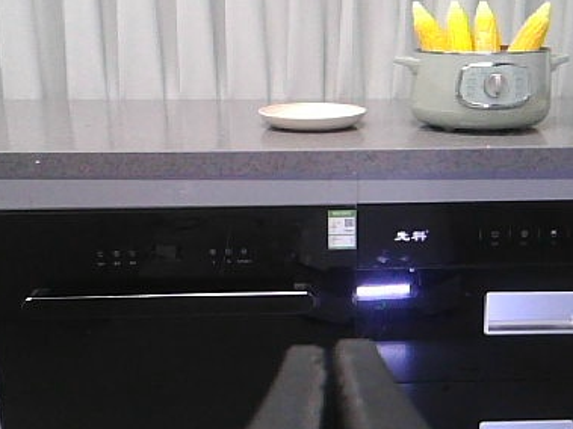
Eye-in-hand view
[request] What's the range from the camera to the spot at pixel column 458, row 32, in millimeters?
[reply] 1350 millimeters.
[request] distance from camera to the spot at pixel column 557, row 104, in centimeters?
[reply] 156.8 centimeters.
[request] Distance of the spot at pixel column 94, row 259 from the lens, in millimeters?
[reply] 1185 millimeters.
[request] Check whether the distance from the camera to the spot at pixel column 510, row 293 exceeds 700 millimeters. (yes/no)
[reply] Yes.
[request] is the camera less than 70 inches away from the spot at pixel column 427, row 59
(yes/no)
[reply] Yes.
